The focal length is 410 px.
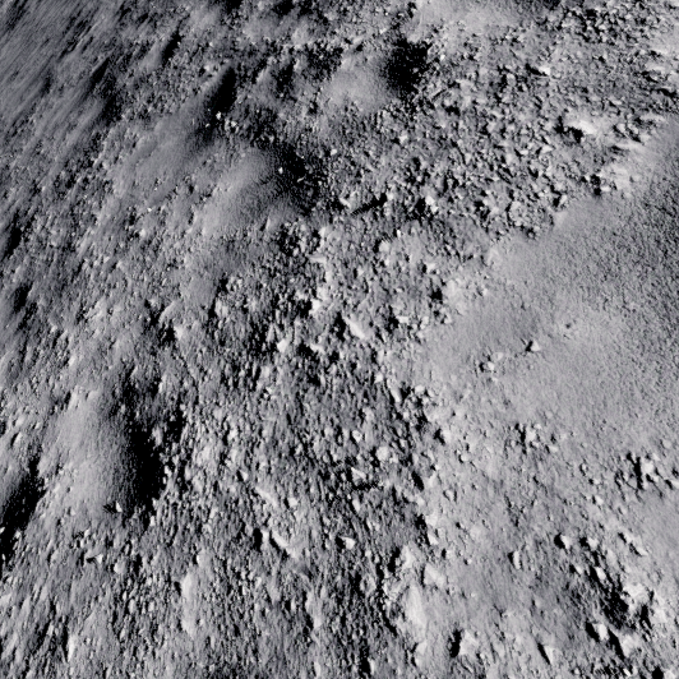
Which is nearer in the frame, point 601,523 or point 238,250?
point 601,523

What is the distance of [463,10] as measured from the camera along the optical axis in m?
3.04

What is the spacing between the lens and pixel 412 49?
10.1ft

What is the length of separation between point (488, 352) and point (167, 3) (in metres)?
8.06

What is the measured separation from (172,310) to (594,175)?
2660mm

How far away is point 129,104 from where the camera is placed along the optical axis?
16.7 feet

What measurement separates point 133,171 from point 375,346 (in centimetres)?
355

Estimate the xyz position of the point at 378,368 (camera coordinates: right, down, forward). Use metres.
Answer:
(0.19, 0.14, 2.06)

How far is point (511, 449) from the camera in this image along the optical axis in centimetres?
169

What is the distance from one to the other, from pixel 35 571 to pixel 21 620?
24 cm

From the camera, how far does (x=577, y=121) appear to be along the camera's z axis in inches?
88.2

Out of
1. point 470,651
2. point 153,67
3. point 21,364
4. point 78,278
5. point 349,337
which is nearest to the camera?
point 470,651

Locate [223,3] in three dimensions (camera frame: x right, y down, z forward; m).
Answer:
(-1.54, -4.48, 5.26)

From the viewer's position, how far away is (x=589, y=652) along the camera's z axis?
1.37 meters

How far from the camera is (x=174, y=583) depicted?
198cm

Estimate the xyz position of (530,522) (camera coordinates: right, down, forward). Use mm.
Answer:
(700, 674, 1561)

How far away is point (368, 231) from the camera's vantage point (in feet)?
8.10

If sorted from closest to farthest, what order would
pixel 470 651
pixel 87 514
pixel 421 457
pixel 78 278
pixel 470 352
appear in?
pixel 470 651 < pixel 421 457 < pixel 470 352 < pixel 87 514 < pixel 78 278

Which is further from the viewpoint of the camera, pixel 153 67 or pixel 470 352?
pixel 153 67

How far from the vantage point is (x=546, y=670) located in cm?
138

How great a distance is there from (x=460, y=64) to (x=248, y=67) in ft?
7.64

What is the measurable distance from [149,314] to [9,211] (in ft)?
13.6
